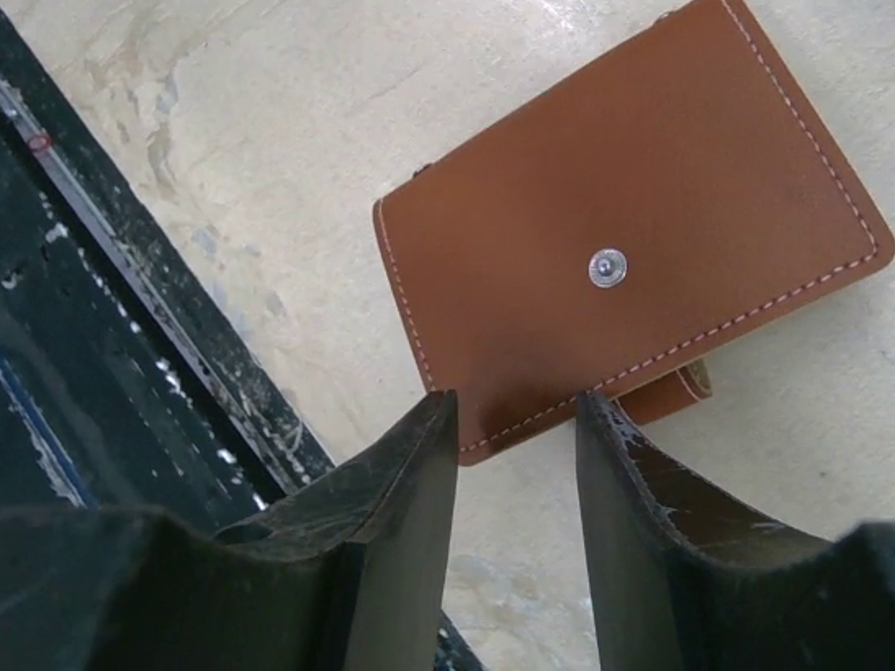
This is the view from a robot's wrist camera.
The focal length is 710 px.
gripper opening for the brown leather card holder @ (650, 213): 3.9 in
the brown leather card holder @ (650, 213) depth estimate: 5.8 in
